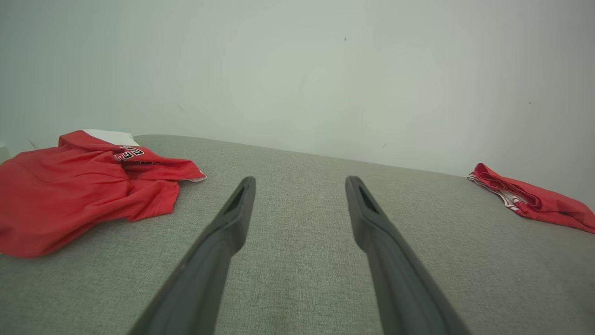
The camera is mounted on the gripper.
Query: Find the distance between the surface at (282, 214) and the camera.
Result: 274 mm.
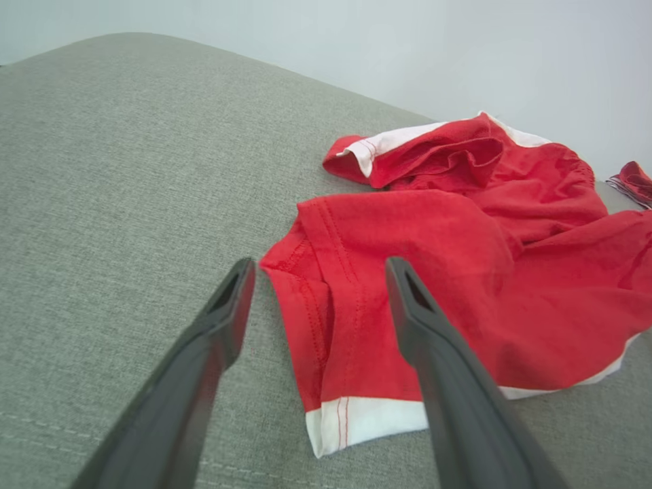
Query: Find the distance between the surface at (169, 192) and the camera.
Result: 202 mm.
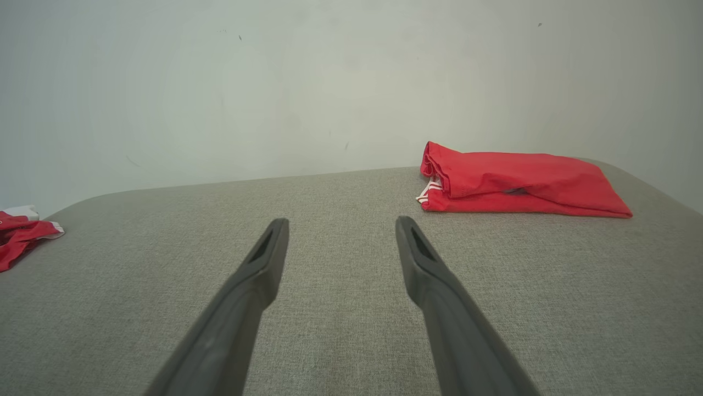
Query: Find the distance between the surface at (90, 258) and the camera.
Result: 312 mm.
